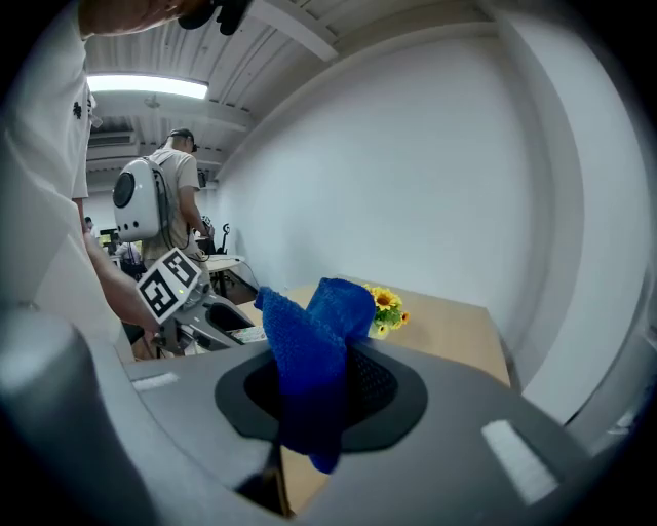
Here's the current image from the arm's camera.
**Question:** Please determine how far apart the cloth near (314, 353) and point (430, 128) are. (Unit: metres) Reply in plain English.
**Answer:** Around 1.102m, point to point.

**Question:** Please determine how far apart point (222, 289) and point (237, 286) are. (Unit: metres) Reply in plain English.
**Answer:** Around 0.571m, point to point.

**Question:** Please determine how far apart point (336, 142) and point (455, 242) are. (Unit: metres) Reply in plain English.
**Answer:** Around 1.055m, point to point.

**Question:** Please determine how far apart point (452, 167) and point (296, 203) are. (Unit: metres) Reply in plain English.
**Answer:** Around 1.231m, point to point.

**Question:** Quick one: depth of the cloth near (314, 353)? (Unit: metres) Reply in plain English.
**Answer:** The cloth near (314, 353) sits about 0.073m away.

